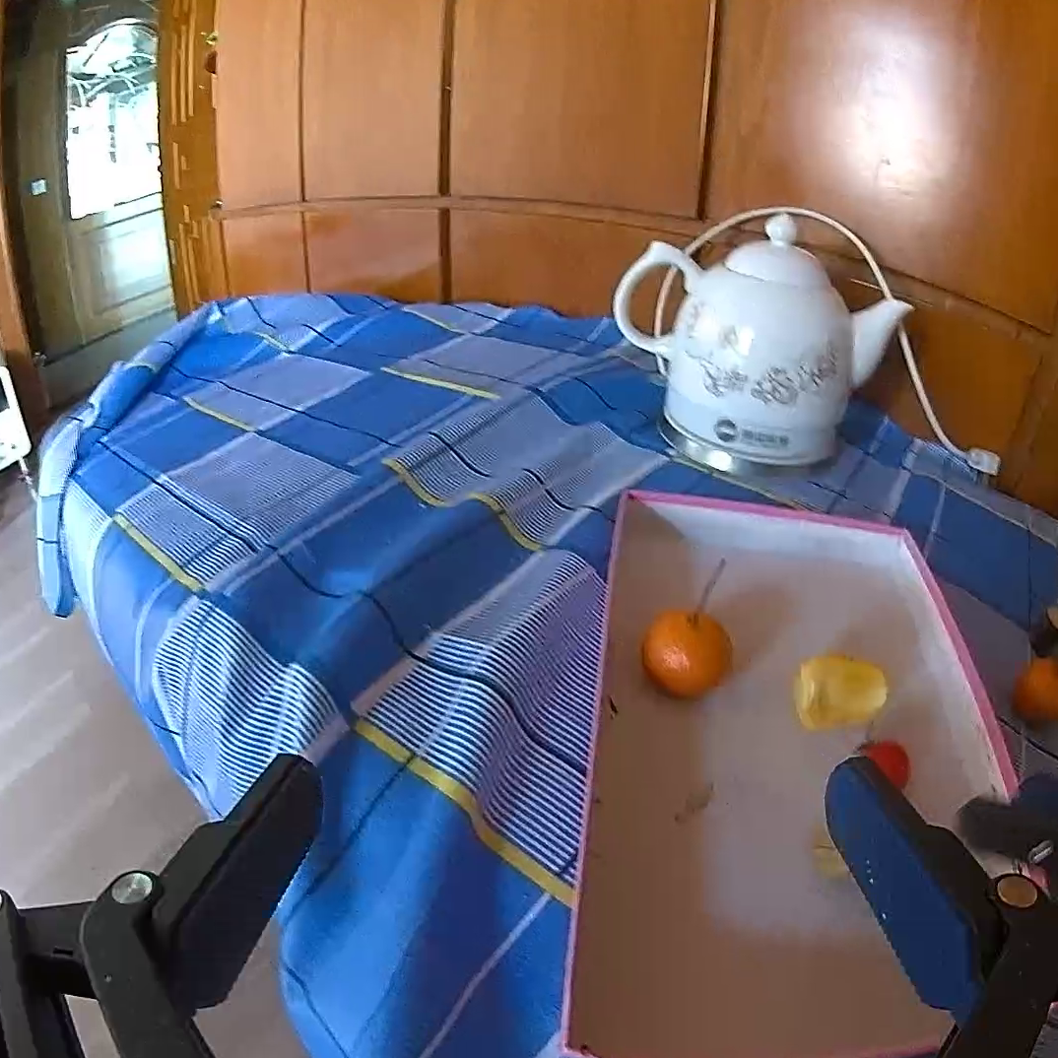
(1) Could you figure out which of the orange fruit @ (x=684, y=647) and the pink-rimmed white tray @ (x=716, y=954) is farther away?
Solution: The orange fruit.
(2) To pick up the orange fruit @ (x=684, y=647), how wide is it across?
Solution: 0.041 meters.
